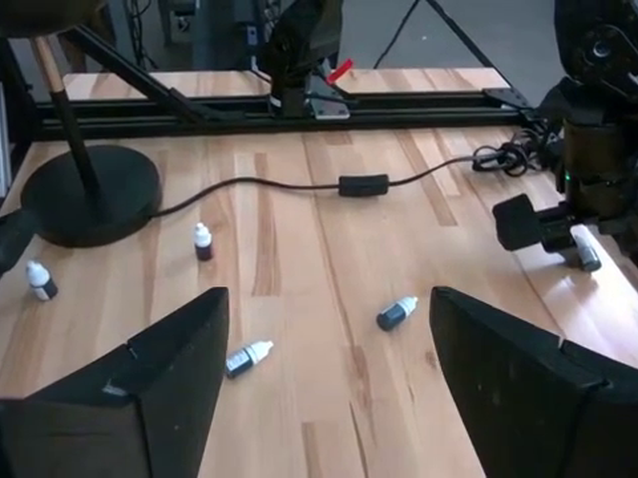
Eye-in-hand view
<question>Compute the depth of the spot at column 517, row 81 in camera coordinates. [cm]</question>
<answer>262.1 cm.</answer>
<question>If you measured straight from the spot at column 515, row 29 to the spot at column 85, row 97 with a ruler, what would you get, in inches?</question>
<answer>130.8 in.</answer>
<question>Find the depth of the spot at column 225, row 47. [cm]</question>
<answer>217.1 cm.</answer>
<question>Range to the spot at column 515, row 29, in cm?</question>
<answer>315.0 cm.</answer>
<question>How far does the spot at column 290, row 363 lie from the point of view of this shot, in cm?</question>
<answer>39.2 cm.</answer>
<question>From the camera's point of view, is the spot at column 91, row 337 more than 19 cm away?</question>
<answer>Yes.</answer>
